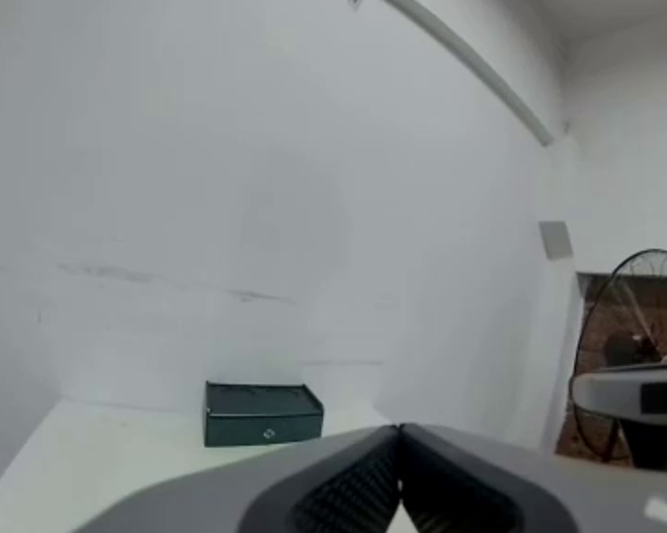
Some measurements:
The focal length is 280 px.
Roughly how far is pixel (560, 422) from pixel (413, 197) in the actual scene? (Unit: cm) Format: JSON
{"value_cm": 144.3}
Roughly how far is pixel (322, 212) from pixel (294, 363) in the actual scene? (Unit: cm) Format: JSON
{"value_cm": 37.5}
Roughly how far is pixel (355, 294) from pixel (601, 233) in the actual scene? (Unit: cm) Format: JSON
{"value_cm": 130.5}
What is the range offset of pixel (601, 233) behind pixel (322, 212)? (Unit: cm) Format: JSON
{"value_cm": 31.0}
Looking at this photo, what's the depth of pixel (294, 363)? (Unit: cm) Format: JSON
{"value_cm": 66.5}
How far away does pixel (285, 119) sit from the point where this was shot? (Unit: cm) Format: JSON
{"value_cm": 65.3}
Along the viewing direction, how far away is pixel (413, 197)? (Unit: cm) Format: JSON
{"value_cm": 82.4}
